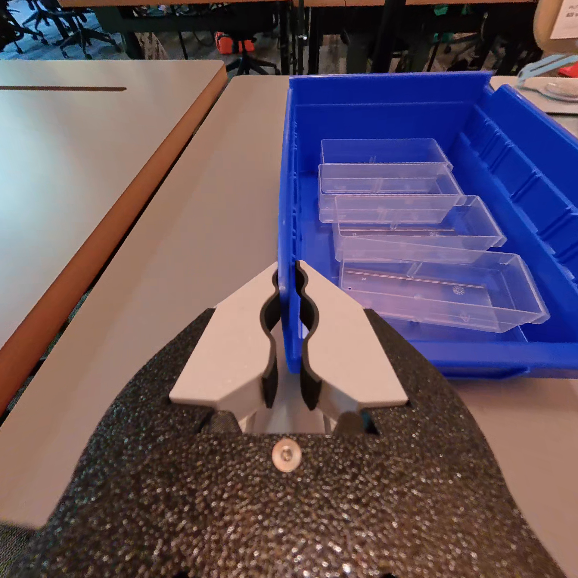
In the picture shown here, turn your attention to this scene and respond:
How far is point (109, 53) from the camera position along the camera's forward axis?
2991 mm

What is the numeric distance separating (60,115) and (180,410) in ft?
1.924

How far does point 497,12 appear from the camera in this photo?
1135 millimetres

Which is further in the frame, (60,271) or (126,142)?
(126,142)

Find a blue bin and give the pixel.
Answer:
(387, 90)

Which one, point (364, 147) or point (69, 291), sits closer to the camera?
point (69, 291)

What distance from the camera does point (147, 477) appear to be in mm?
47

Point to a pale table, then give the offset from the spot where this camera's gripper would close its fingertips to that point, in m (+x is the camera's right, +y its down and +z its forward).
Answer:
[200,219], offset (-0.107, -0.070, 0.140)

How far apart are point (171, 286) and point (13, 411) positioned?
14.2cm

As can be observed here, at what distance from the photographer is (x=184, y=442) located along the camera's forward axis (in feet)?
0.181

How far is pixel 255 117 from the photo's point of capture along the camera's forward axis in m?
0.439

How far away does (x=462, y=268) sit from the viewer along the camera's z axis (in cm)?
22.6

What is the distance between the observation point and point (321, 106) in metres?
0.279

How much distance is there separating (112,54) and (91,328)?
4505mm

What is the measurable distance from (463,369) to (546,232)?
0.144 meters

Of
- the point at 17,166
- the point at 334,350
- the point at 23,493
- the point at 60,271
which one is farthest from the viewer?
the point at 17,166

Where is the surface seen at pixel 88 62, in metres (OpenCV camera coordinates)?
(-0.459, -0.518, 0.555)

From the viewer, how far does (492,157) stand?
0.240 m

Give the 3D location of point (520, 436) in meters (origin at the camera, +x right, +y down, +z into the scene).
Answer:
(0.156, 0.099, 0.163)
